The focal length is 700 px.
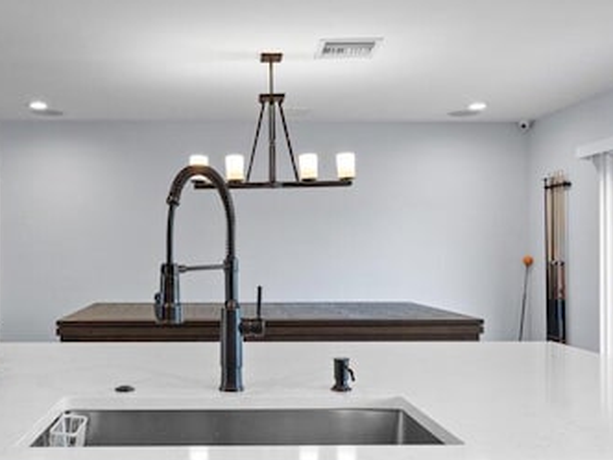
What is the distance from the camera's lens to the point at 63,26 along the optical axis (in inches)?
136

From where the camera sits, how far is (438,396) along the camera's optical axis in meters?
1.38

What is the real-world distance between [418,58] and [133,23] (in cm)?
173

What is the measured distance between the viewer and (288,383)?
1.49 m

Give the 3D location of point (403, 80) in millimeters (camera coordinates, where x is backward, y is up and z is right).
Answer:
(-4826, 998, 634)

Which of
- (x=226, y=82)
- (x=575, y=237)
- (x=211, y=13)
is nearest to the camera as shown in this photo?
(x=211, y=13)

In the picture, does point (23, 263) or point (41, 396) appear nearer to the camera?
point (41, 396)

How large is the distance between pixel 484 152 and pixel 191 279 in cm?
288

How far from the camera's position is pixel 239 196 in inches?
248

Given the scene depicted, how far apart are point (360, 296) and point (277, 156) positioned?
4.81 feet

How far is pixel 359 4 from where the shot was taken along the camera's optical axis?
3304 mm

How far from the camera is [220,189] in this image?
138 centimetres

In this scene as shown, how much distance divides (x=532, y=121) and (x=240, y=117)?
2605 millimetres

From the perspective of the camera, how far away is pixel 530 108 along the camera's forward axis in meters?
5.89

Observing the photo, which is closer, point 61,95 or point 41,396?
point 41,396

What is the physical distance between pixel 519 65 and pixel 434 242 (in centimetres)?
223

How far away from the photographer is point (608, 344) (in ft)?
17.7

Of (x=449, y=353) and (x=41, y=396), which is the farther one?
(x=449, y=353)

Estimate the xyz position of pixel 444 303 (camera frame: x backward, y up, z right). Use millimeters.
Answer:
(-6427, -664, 1210)

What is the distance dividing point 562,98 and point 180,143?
3090 mm

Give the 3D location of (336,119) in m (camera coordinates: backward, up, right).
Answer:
(-6.20, 0.96, 0.25)

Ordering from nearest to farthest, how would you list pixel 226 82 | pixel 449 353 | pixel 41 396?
pixel 41 396, pixel 449 353, pixel 226 82

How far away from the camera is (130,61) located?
412 centimetres
